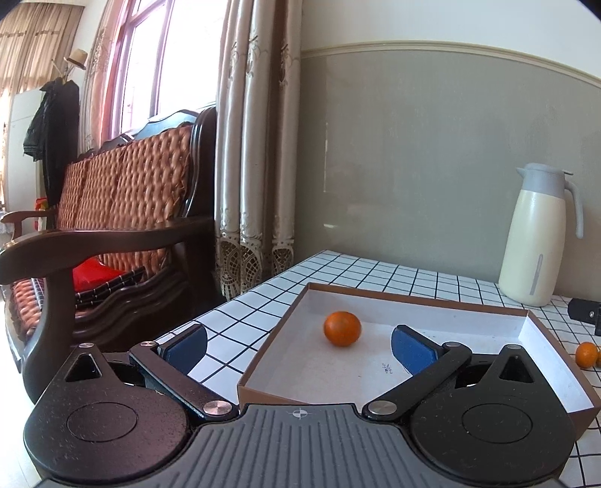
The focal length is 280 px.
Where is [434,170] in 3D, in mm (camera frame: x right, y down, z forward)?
(304, -201, 564)

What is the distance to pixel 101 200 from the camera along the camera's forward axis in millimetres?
994

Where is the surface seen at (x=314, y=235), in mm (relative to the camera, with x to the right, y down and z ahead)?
(38, -62, 744)

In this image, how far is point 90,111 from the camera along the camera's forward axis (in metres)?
1.216

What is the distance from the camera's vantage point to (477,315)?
31.8 cm

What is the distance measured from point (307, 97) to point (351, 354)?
65.7 cm

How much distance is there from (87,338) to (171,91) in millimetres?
1179

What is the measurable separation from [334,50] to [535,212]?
0.622m

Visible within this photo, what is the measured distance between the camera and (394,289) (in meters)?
0.483

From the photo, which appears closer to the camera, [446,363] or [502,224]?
[446,363]

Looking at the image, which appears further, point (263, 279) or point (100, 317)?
point (263, 279)

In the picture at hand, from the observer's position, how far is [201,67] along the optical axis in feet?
3.170

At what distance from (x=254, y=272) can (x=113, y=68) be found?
1.808 meters

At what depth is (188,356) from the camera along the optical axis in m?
0.109

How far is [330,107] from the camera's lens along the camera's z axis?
64.4cm

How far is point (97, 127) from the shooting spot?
4.184ft

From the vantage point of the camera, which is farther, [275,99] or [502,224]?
[275,99]

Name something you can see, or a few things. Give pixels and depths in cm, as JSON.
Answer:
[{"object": "shallow box", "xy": [378, 297], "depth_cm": 35.3}]
